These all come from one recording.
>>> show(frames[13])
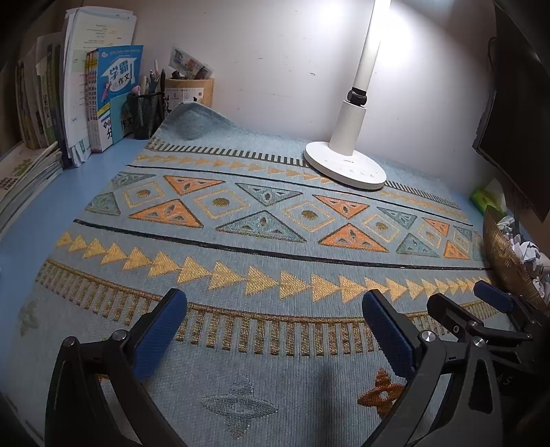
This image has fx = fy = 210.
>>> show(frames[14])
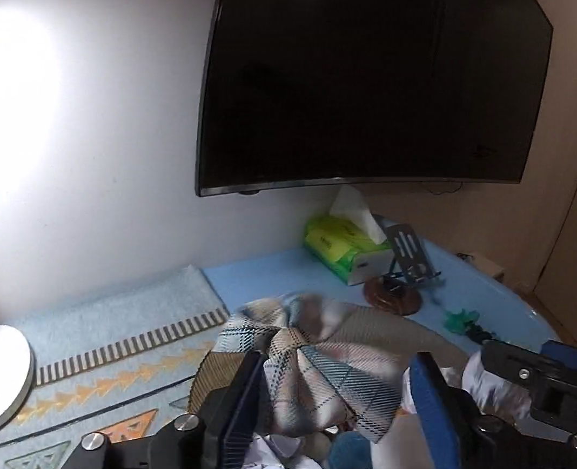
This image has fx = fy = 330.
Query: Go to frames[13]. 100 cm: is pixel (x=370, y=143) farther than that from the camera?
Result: No.
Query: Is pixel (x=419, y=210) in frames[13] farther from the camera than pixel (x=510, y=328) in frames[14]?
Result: No.
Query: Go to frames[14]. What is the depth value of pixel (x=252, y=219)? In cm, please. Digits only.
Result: 51.2
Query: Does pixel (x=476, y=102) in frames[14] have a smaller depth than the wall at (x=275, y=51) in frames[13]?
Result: No.
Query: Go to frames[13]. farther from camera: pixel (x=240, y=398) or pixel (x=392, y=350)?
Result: pixel (x=240, y=398)
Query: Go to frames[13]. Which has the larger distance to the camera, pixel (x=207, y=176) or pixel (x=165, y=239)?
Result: pixel (x=207, y=176)
